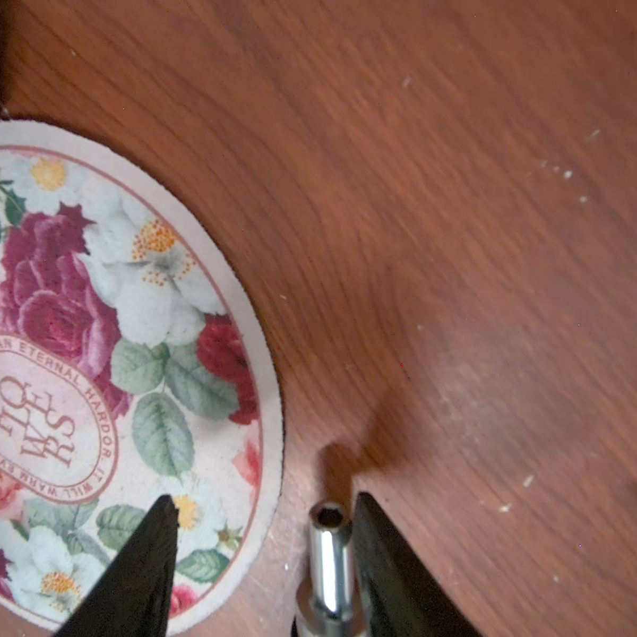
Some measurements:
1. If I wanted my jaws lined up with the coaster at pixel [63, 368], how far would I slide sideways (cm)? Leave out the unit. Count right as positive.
-6.9
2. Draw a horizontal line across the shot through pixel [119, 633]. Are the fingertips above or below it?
above
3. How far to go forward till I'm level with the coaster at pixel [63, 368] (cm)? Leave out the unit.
3.6
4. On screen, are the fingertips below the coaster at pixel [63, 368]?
yes
